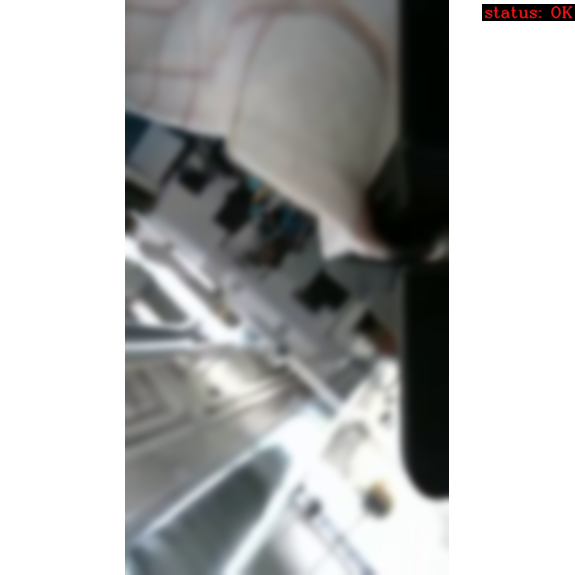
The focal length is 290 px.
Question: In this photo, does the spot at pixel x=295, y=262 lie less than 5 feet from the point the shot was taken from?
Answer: no

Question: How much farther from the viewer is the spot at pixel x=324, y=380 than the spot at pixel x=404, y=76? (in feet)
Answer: 12.8 feet

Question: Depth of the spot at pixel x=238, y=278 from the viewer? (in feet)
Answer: 13.8 feet

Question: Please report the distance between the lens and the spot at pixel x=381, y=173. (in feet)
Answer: 0.2 feet

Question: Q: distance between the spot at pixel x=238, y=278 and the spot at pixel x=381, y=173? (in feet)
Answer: 13.8 feet

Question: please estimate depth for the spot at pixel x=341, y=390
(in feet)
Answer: 12.8 feet

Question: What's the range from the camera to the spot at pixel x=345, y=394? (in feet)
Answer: 12.7 feet

